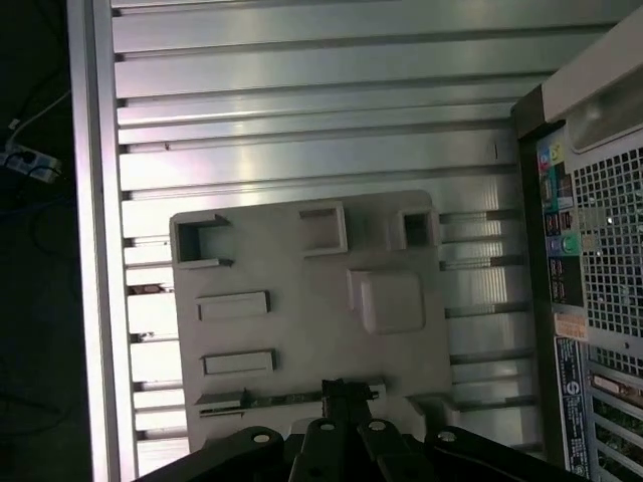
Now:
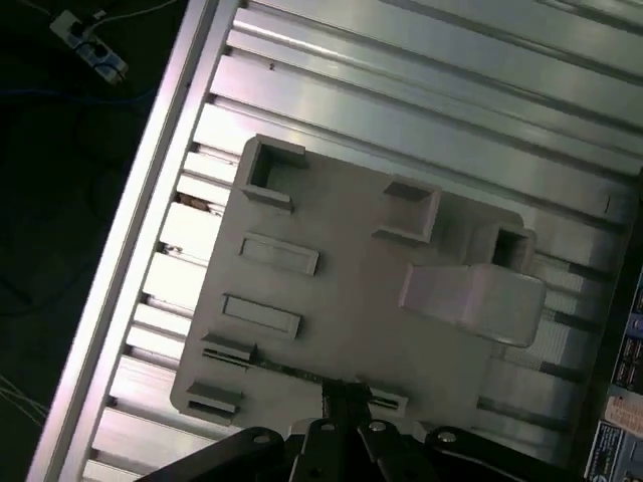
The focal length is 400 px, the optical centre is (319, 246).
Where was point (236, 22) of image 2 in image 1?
[120, 121]
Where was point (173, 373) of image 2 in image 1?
[185, 439]
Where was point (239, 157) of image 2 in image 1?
[169, 236]
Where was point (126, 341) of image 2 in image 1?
[136, 428]
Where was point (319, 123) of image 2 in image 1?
[225, 179]
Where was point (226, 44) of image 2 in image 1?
[119, 144]
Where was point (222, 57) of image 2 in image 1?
[121, 157]
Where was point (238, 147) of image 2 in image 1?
[165, 227]
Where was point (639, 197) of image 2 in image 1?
[516, 136]
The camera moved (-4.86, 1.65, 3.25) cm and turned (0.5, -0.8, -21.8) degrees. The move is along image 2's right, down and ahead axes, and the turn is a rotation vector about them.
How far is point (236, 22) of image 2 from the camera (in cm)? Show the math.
Same point in image 1: (120, 121)
Lens distortion: small
With the camera's turn undone = (120, 121) rotated by (-0.5, 0.8, 21.8) degrees = (187, 62)
Disparity in x = 187 − 236 = -49 px
Pixels from centre = 187 − 319 = -132 px
Depth = (focal length × move right − pixels from centre × move ahead) / disparity = (400 × (-4.86) − (-132) × 3.25) / (-49) = (-1944 − (-429)) / (-49) = -1515 / (-49) = 30.9 cm
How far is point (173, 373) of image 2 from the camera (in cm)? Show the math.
Same point in image 1: (185, 439)
Lens distortion: small
With the camera's turn undone = (185, 439) rotated by (-0.5, 0.8, 21.8) degrees = (128, 380)
Disparity in x = 128 − 173 = -45 px
Pixels from centre = 128 − 319 = -191 px
Depth = (focal length × move right − pixels from centre × move ahead) / disparity = (400 × (-4.86) − (-191) × 3.25) / (-45) = (-1944 − (-620.75)) / (-45) = -1323.25 / (-45) = 29.4 cm
